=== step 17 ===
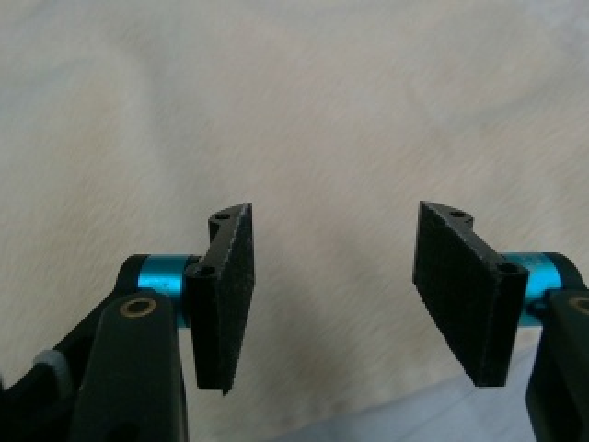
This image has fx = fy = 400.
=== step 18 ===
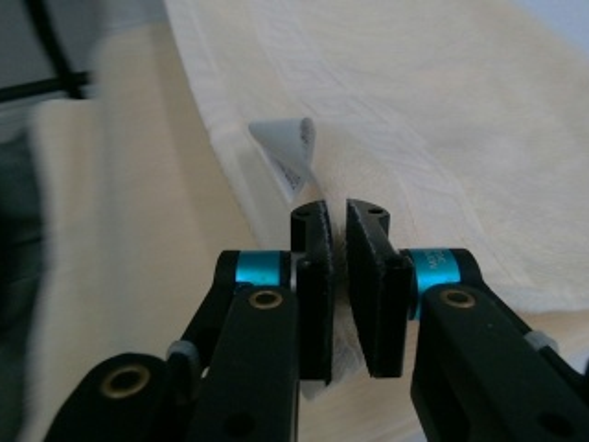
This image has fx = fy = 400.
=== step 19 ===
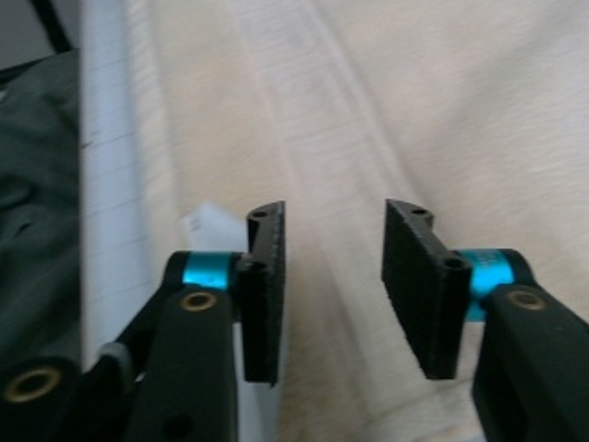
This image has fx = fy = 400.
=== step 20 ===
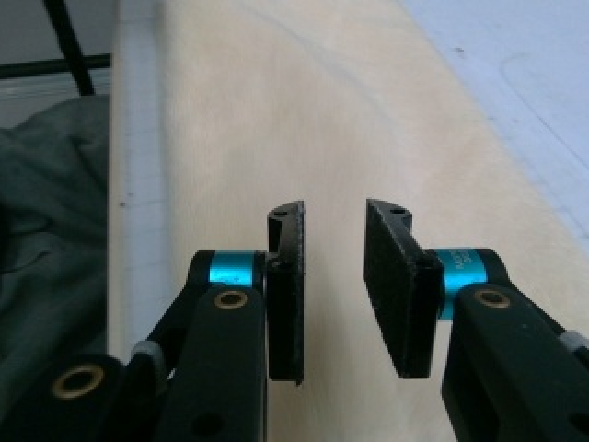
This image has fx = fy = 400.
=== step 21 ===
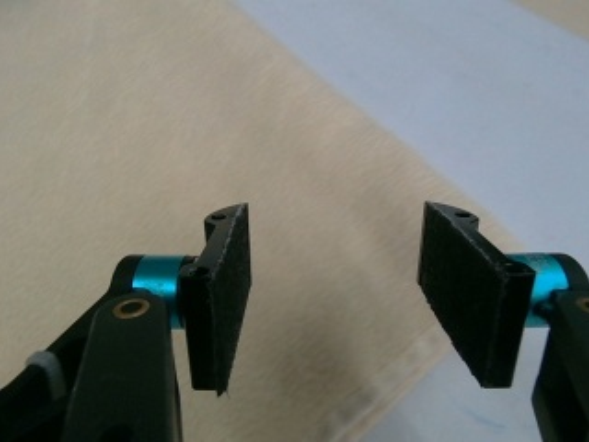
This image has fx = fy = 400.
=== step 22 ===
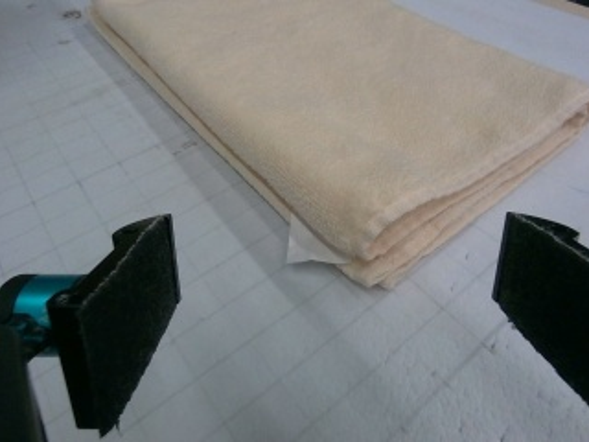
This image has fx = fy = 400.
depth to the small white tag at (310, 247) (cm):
17.7
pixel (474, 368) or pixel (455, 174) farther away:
pixel (455, 174)
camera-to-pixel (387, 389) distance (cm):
14.4
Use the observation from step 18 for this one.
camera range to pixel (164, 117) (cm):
27.0
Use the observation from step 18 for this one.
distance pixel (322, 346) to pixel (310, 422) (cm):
9.7
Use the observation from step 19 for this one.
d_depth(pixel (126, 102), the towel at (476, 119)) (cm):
3.2
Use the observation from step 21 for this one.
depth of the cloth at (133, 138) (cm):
20.6
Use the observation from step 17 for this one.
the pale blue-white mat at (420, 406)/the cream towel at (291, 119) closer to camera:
pale blue-white mat
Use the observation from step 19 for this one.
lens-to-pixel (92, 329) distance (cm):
13.0
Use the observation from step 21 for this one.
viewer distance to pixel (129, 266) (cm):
8.0
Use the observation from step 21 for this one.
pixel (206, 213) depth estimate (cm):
18.2
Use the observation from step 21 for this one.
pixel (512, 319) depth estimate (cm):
7.0
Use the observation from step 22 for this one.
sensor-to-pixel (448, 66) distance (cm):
24.3
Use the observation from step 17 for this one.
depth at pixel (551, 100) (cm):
18.9
